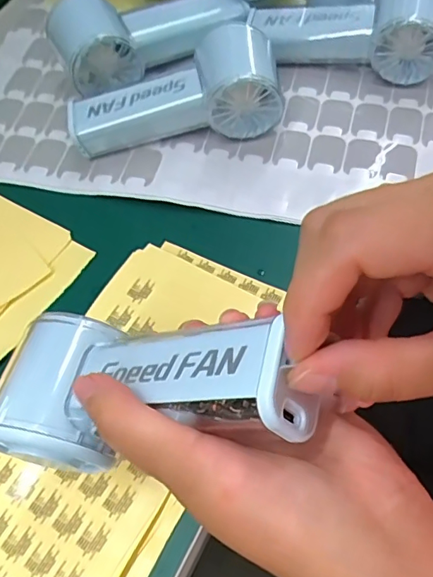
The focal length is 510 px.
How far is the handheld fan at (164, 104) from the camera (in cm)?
36.6
